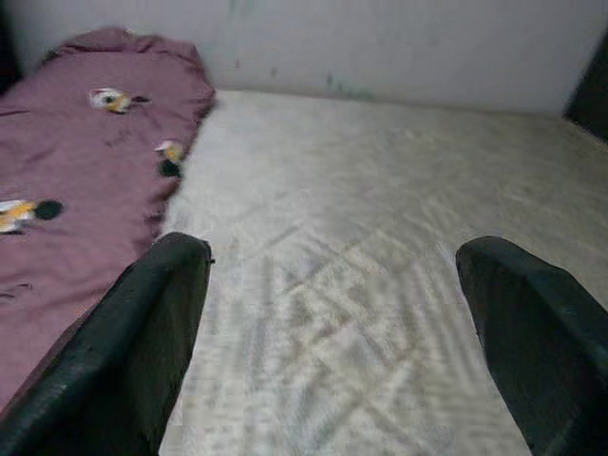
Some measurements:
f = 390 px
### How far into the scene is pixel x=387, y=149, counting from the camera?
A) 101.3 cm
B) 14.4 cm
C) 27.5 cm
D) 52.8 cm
A

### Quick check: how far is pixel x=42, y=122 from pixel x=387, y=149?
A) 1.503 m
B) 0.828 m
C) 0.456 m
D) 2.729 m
B

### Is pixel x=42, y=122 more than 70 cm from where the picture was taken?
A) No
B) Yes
B

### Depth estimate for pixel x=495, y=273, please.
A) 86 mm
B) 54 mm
A

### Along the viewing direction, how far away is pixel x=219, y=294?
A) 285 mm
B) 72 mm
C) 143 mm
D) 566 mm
D

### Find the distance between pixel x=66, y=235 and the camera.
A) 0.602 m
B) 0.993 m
A

